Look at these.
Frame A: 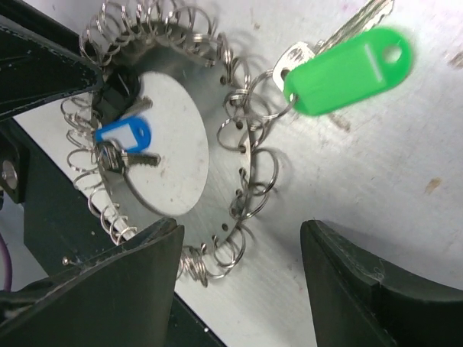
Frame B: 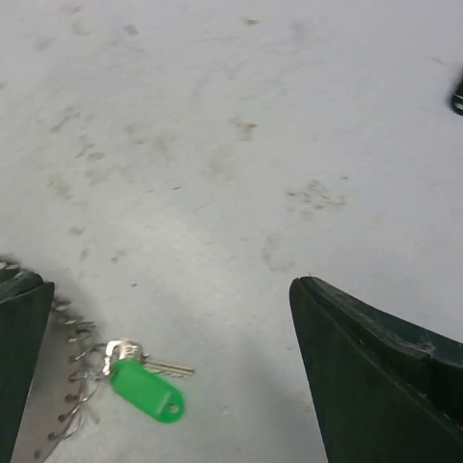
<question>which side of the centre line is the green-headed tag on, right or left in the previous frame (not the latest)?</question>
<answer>right</answer>
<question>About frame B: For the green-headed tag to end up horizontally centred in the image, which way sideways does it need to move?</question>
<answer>right</answer>
